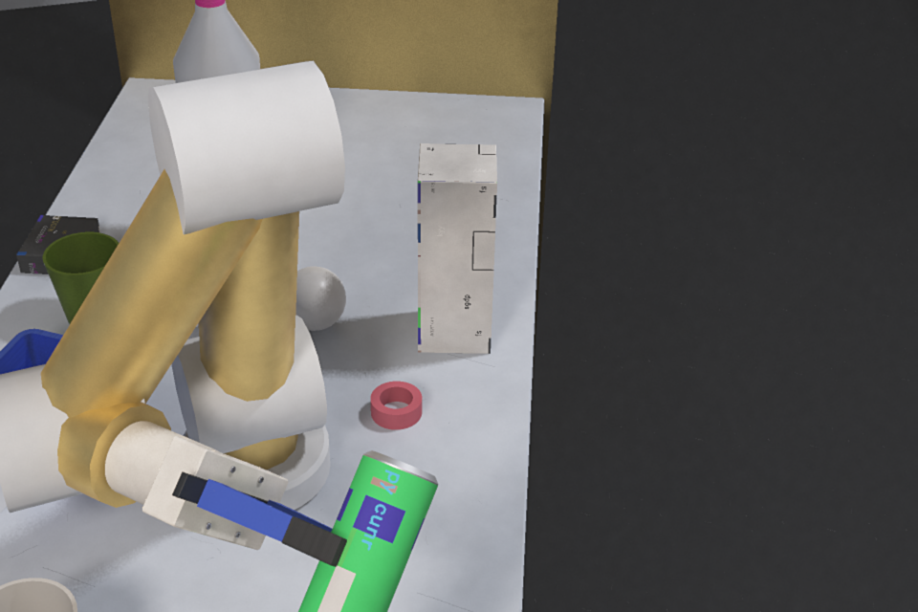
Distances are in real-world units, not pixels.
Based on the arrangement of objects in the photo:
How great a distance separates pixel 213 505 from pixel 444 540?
0.314 m

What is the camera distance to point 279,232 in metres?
0.923

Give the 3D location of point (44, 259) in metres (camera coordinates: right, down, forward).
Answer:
(-0.419, -0.047, 1.304)

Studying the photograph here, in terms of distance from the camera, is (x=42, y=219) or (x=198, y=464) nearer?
(x=198, y=464)

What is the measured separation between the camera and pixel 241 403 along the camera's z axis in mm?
1068

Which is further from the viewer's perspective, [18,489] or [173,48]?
[173,48]

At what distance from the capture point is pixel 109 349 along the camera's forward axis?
2.998ft

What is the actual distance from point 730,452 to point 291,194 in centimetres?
154.6

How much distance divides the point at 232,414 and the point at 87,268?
379 mm

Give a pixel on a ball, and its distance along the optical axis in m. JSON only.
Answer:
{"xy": [319, 297], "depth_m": 1.305}

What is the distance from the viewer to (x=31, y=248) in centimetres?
141.5

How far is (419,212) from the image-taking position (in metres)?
1.219

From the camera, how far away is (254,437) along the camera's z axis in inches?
43.04

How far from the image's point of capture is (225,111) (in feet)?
2.769

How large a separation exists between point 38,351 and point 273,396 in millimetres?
283

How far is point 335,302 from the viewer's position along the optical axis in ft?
4.310

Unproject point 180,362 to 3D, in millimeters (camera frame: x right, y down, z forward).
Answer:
(-231, 47, 1072)

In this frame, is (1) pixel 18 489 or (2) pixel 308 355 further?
(2) pixel 308 355
